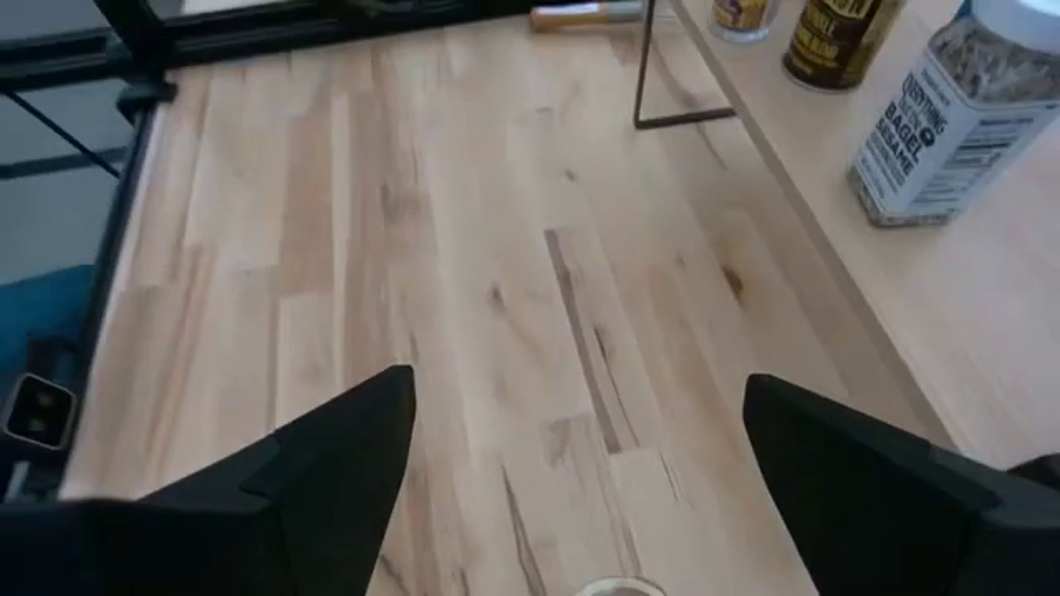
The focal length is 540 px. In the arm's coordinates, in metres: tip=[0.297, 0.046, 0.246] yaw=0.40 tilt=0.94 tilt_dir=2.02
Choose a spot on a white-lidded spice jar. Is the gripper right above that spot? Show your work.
White-lidded spice jar: pixel (973, 106)
Spot straight below the gripper: (580, 566)
Error right in the image ≈ 0.157 m
Error up in the image ≈ 0.131 m
Image right, in the arm's axes = (cos(yaw), sin(yaw)) = (cos(0.40), sin(0.40)) = (0.921, 0.389)
Image up, in the arm's axes = (-sin(yaw), cos(yaw)) = (-0.389, 0.921)
Move = error right * image right + error up * image up = 0.157 * (0.921, 0.389) + 0.131 * (-0.389, 0.921) = (0.094, 0.182) m
Goal = tip + move = (0.297, 0.046) + (0.094, 0.182) = (0.391, 0.228) m
Distance to move = sqrt(0.094^2 + 0.182^2) = 0.205 m
Lined up (within 0.02 m)? 0.205 >= 0.02, so no
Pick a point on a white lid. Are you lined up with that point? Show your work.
White lid: pixel (1029, 32)
Spot straight below the gripper: (580, 566)
Error right in the image ≈ 0.160 m
Error up in the image ≈ 0.133 m
Image right, in the arm's axes = (cos(yaw), sin(yaw)) = (cos(0.40), sin(0.40)) = (0.921, 0.389)
Image up, in the arm's axes = (-sin(yaw), cos(yaw)) = (-0.389, 0.921)
Move = error right * image right + error up * image up = 0.160 * (0.921, 0.389) + 0.133 * (-0.389, 0.921) = (0.096, 0.185) m
Goal = tip + move = (0.297, 0.046) + (0.096, 0.185) = (0.393, 0.231) m
Distance to move = sqrt(0.096^2 + 0.185^2) = 0.208 m
Lined up (within 0.02 m)? 0.208 >= 0.02, so no
